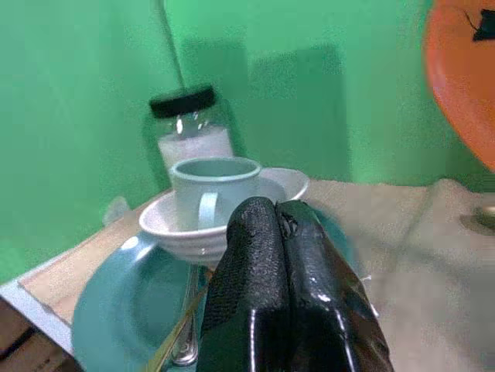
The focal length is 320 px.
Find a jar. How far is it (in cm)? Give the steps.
Pixel: (191, 129)
Edge pixels: (156, 134), (225, 119)
Apparent size = √((225 − 156)² + (134 − 119)²) = 71 px
Real size ≈ 9.7 cm
Distance from the camera = focal length × real size / apparent size = 320 × 9.7 / 71 = 43.7 cm
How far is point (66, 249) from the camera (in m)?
0.40
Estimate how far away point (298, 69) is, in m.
0.38
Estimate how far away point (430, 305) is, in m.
0.21
